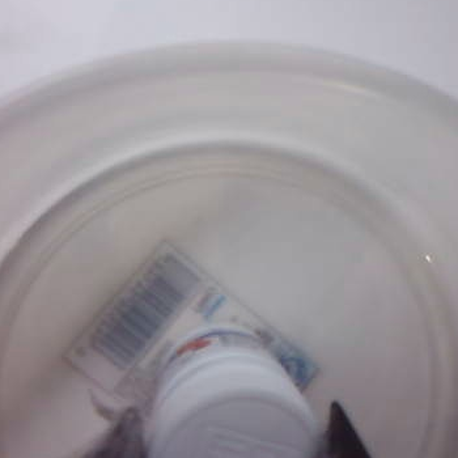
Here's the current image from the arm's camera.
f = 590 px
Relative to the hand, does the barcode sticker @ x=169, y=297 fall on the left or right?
left

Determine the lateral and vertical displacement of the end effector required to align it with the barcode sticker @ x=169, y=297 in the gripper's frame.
25 mm left, 26 mm down

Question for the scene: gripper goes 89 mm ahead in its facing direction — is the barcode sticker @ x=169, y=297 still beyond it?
no

